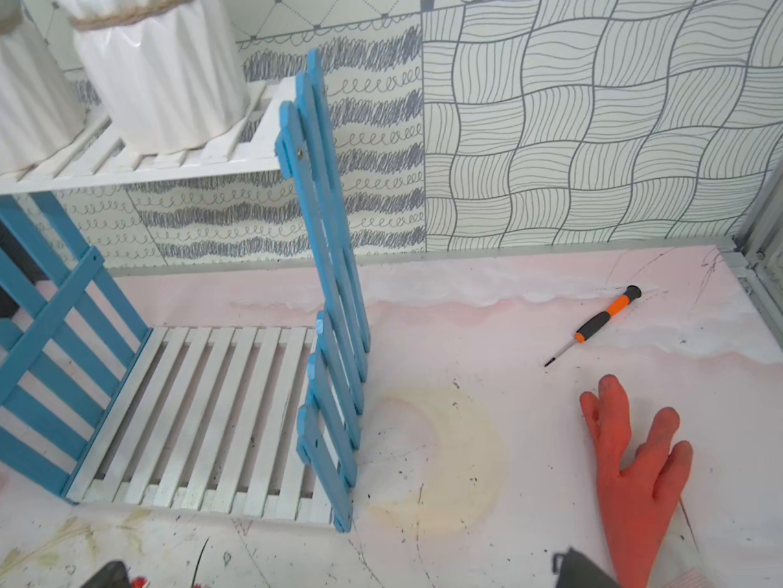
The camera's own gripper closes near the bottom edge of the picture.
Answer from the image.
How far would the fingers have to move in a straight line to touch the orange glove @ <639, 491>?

343 mm

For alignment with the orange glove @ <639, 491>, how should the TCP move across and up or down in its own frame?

right by 232 mm, then down by 165 mm

